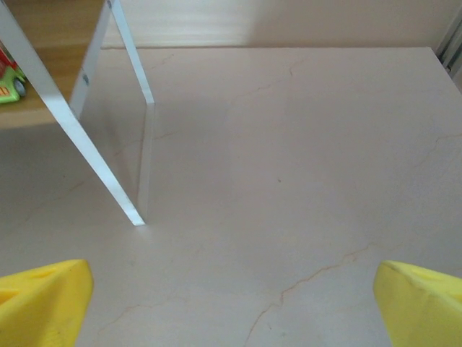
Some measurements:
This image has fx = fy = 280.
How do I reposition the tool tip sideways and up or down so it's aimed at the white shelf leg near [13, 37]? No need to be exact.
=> Left by 0.11 meters; up by 0.07 meters.
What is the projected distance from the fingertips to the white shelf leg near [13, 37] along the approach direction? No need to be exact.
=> 0.08 meters.
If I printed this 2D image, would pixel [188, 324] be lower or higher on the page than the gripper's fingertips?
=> Lower.
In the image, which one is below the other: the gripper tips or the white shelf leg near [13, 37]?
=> The gripper tips.
